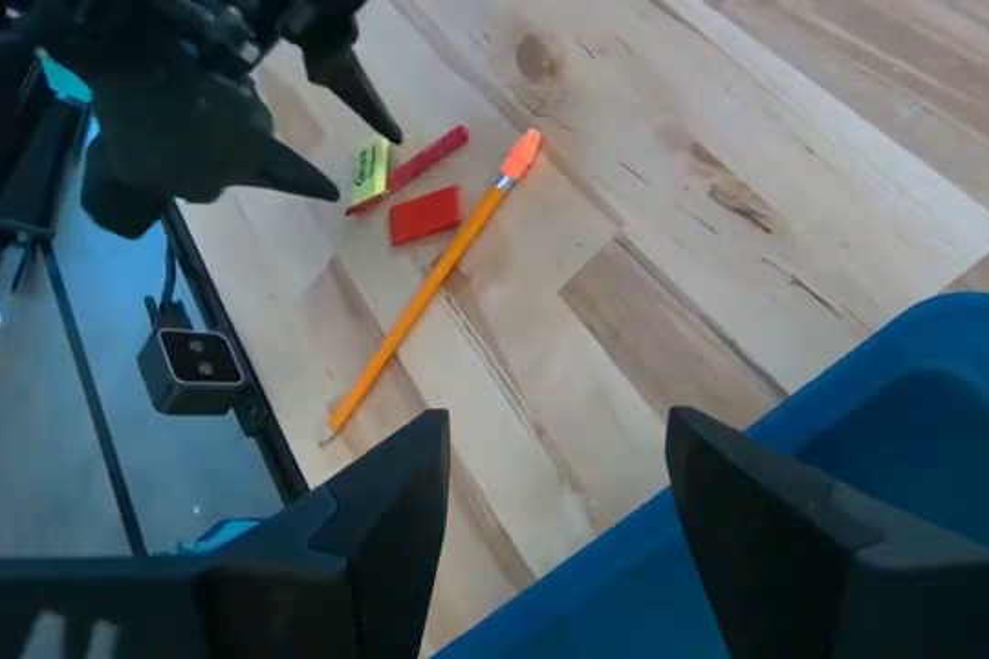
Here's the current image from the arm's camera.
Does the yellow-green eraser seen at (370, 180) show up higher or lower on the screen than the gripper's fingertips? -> higher
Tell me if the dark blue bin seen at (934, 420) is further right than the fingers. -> yes
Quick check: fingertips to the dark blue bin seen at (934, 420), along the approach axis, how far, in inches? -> 3.0in
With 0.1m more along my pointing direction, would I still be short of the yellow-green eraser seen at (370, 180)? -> yes
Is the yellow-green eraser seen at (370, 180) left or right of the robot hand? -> left
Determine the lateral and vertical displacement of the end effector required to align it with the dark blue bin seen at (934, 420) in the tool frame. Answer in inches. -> right: 5.1in and down: 1.6in
